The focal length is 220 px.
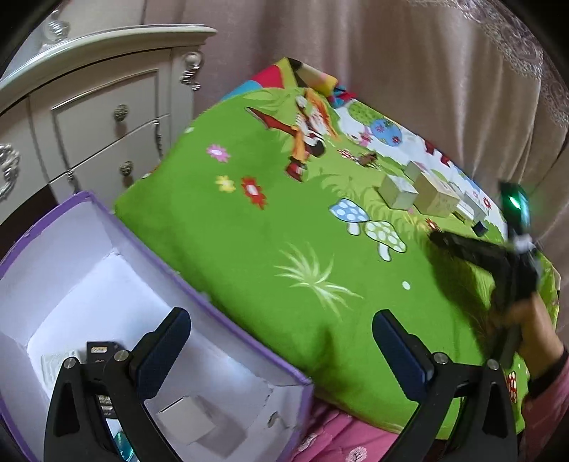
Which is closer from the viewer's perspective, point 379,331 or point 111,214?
point 379,331

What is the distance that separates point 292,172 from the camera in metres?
0.26

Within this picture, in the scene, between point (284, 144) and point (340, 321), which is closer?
point (340, 321)

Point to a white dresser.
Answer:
[89, 107]

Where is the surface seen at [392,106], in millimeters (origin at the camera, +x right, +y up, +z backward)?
(312, 388, -465)

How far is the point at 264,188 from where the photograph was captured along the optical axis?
0.21 metres

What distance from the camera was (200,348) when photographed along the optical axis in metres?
0.21

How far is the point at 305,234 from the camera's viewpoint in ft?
0.66

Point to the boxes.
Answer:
(420,197)

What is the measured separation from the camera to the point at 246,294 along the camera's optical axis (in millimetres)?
144

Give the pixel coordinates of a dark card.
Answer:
[101, 350]

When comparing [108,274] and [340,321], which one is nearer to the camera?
[340,321]

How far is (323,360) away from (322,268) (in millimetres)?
77

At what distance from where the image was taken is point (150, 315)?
22.1cm

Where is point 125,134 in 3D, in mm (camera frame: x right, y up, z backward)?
(-267, 192, -271)

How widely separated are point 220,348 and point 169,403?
0.292ft

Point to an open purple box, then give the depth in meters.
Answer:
(107, 284), 0.222 meters

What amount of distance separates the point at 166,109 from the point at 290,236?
38.2cm

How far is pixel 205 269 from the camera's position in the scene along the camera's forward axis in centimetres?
14.5

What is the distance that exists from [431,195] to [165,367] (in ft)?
1.22

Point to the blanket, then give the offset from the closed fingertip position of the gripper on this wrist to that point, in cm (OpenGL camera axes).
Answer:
(249, 249), offset (-2.3, 3.2, -3.5)

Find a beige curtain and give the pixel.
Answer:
(391,71)

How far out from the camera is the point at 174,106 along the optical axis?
345 mm
